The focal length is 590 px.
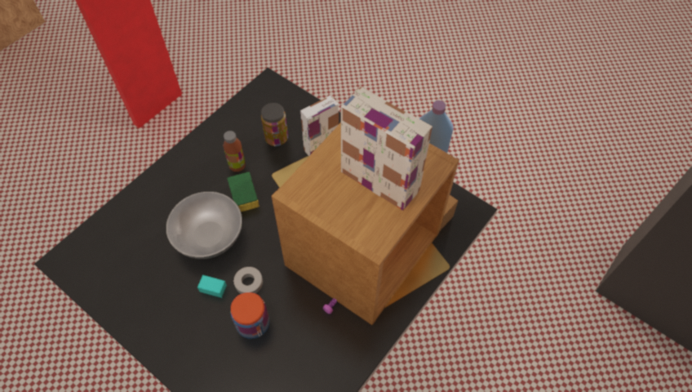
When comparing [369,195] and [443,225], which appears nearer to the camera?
[369,195]

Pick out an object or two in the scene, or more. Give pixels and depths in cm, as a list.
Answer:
- jar (274, 124): 158.1 cm
- bowl (204, 224): 152.4 cm
- box (383, 147): 106.0 cm

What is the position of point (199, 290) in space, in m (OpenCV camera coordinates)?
(-0.352, 0.226, 1.421)

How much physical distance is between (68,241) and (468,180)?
5.764ft

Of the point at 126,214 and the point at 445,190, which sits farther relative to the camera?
the point at 126,214

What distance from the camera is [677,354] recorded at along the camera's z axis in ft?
7.475

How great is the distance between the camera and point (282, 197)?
119.3 centimetres

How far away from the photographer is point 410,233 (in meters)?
1.499

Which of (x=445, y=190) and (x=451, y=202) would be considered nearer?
(x=445, y=190)

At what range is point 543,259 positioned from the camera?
8.180ft

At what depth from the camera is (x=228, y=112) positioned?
1730 mm

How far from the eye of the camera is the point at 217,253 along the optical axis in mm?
1421

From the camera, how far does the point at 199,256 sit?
1413mm

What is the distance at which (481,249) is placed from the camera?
2517mm

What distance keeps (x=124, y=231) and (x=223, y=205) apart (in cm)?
26.0

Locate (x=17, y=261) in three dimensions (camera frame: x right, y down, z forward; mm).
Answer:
(-1374, 275, 2477)

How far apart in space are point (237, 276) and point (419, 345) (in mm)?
1092

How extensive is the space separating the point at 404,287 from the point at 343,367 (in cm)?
24.2
